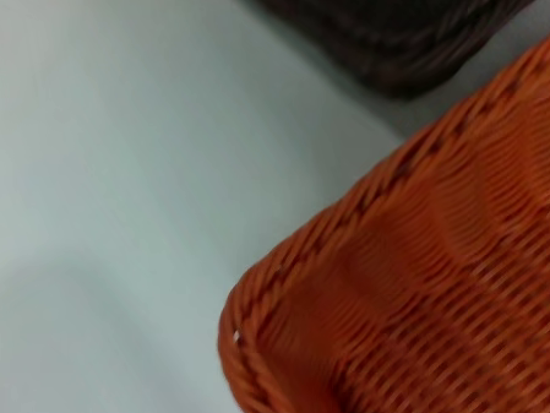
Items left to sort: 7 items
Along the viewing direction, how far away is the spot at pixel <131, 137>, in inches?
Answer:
15.2
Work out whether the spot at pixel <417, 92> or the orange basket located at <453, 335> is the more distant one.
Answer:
spot at pixel <417, 92>
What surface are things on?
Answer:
A plain, pale, smooth surface
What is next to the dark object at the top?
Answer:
An orange woven basket is next to it.
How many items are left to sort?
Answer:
There are 7 items left to sort.
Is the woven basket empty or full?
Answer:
The visible part is empty
